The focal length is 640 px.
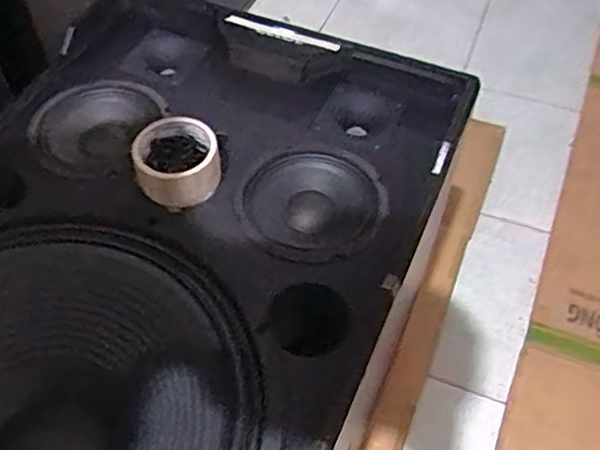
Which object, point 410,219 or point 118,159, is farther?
point 118,159

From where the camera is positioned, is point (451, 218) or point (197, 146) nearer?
point (197, 146)

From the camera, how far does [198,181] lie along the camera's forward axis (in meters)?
0.66

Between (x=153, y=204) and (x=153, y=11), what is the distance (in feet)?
1.10

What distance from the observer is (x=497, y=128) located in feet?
4.60

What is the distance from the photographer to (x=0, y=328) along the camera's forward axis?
64.1 cm

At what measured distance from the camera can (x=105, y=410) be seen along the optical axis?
604 mm

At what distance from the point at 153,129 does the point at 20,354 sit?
0.873 ft

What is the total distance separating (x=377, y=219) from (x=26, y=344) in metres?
0.38

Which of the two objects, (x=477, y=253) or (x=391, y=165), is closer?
(x=391, y=165)

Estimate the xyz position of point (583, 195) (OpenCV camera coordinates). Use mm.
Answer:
(618, -65, 1391)

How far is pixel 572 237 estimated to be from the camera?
1317mm

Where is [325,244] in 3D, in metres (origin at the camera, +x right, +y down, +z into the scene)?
(0.027, 0.020, 0.661)

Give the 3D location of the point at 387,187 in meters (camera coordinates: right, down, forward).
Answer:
(0.096, -0.041, 0.702)

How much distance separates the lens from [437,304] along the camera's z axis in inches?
46.03

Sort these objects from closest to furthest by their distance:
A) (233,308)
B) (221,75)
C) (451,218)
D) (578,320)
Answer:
(233,308) → (221,75) → (578,320) → (451,218)

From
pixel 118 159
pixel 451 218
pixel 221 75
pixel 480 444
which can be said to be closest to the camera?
pixel 118 159

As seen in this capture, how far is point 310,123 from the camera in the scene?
2.498 ft

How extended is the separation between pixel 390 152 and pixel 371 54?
0.499 feet

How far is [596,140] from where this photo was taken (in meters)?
1.52

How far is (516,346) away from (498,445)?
192 mm

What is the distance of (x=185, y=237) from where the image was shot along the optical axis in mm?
655

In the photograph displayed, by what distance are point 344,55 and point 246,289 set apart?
35.5cm
